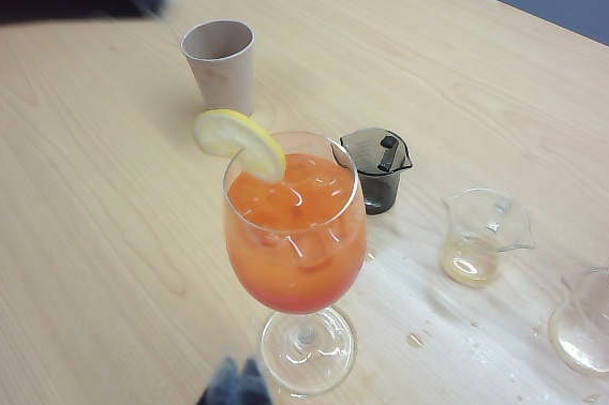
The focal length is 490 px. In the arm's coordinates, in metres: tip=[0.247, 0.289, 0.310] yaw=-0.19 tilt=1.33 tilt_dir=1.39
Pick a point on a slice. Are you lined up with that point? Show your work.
Slice: pixel (240, 141)
Where the gripper would land, going straight down: below the picture
Error right in the picture ≈ -0.019 m
Error up in the picture ≈ 0.136 m
Picture right, in the arm's axes = (cos(yaw), sin(yaw)) = (cos(-0.19), sin(-0.19)) = (0.982, -0.189)
Picture up, in the arm's axes = (-sin(yaw), cos(yaw)) = (0.189, 0.982)
Move = error right · picture right + error up · picture up = -0.019 · (0.982, -0.189) + 0.136 · (0.189, 0.982) = (0.007, 0.137) m
Goal = tip + move = (0.247, 0.289) + (0.007, 0.137) = (0.254, 0.426) m
Length of the move = √(0.007² + 0.137²) = 0.137 m
Lined up (within 0.02 m)? 0.137 ≥ 0.02, so no
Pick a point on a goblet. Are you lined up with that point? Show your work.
Goblet: pixel (297, 233)
Where the gripper would land, going straight down: below the picture
Error right in the picture ≈ 0.008 m
Error up in the picture ≈ 0.097 m
Picture right, in the arm's axes = (cos(yaw), sin(yaw)) = (cos(-0.19), sin(-0.19)) = (0.982, -0.189)
Picture up, in the arm's axes = (-sin(yaw), cos(yaw)) = (0.189, 0.982)
Move = error right · picture right + error up · picture up = 0.008 · (0.982, -0.189) + 0.097 · (0.189, 0.982) = (0.026, 0.094) m
Goal = tip + move = (0.247, 0.289) + (0.026, 0.094) = (0.273, 0.383) m
Length of the move = √(0.026² + 0.094²) = 0.098 m
Lined up (within 0.02 m)? 0.098 ≥ 0.02, so no
